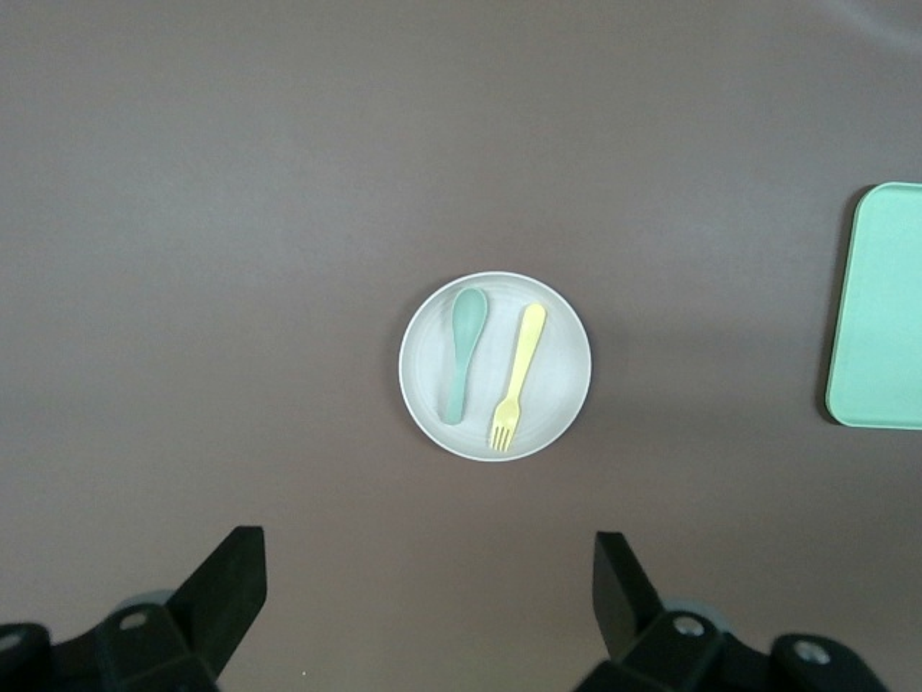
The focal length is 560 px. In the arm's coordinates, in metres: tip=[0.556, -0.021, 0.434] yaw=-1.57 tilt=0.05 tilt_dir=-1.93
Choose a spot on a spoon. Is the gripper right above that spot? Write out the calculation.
Spoon: at (468, 310)
Spot straight below the gripper: (438, 368)
Gap right in the picture ≈ 0.033 m
Gap up in the picture ≈ 0.061 m
Picture right, in the arm's axes = (cos(yaw), sin(yaw)) = (cos(-1.57), sin(-1.57)) = (0.001, -1.000)
Picture up, in the arm's axes = (-sin(yaw), cos(yaw)) = (1.000, 0.001)
Move = gap right · picture right + gap up · picture up = 0.033 · (0.001, -1.000) + 0.061 · (1.000, 0.001) = (0.061, -0.033) m
Target = tip + move = (0.556, -0.021) + (0.061, -0.033) = (0.617, -0.054) m
Distance to move = √(0.061² + (-0.033)²) = 0.069 m
Lined up (within 0.02 m)? 0.069 ≥ 0.02, so no
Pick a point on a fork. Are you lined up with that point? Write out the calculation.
Fork: at (507, 414)
Spot straight below the gripper: (438, 368)
Gap right in the picture ≈ 0.074 m
Gap up in the picture ≈ -0.051 m
Picture right, in the arm's axes = (cos(yaw), sin(yaw)) = (cos(-1.57), sin(-1.57)) = (0.001, -1.000)
Picture up, in the arm's axes = (-sin(yaw), cos(yaw)) = (1.000, 0.001)
Move = gap right · picture right + gap up · picture up = 0.074 · (0.001, -1.000) + (-0.051) · (1.000, 0.001) = (-0.051, -0.074) m
Target = tip + move = (0.556, -0.021) + (-0.051, -0.074) = (0.505, -0.095) m
Distance to move = √((-0.051)² + (-0.074)²) = 0.090 m
Lined up (within 0.02 m)? 0.090 ≥ 0.02, so no
